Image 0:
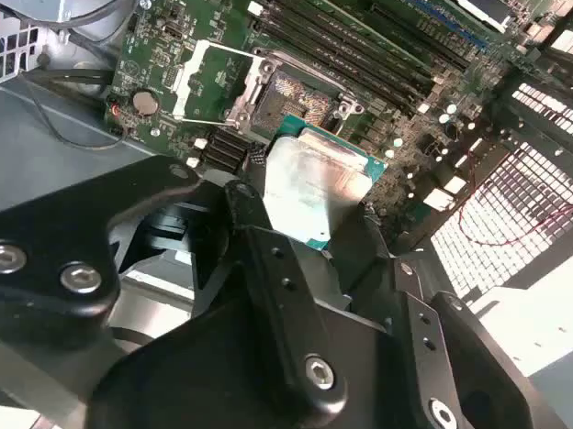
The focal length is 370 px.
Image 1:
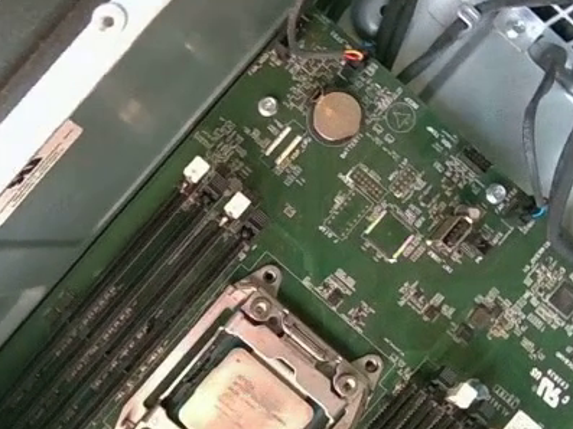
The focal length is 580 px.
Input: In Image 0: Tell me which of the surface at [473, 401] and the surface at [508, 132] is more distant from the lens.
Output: Of the surface at [473, 401] and the surface at [508, 132], the one sitting further away is the surface at [508, 132].
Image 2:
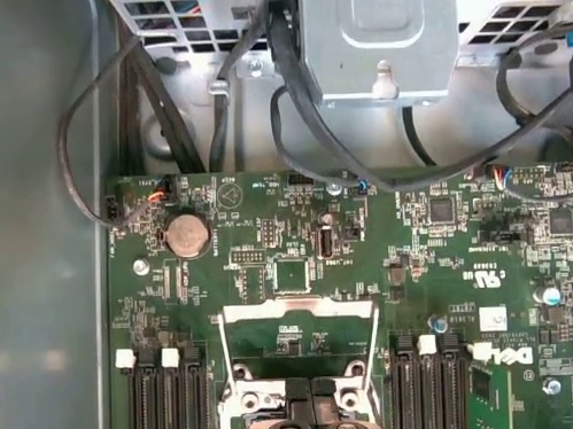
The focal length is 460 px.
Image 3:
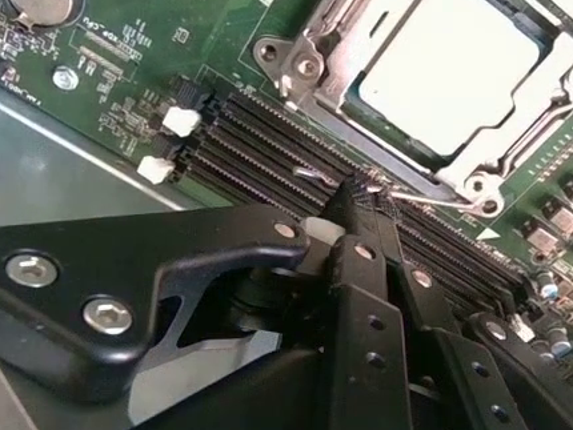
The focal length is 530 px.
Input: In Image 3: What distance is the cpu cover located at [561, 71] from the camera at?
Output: The camera sees the cpu cover located at [561, 71] at a depth of 15.5 cm.
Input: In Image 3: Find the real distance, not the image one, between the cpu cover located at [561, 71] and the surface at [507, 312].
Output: The straight-line distance between the cpu cover located at [561, 71] and the surface at [507, 312] is 9.3 cm.
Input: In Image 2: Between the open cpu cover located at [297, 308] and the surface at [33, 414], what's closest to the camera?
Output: When the open cpu cover located at [297, 308] and the surface at [33, 414] are compared by distance to the camera, the closer is the surface at [33, 414].
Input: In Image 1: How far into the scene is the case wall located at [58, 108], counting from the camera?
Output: Measured from the camera, the case wall located at [58, 108] is 8.3 cm away.
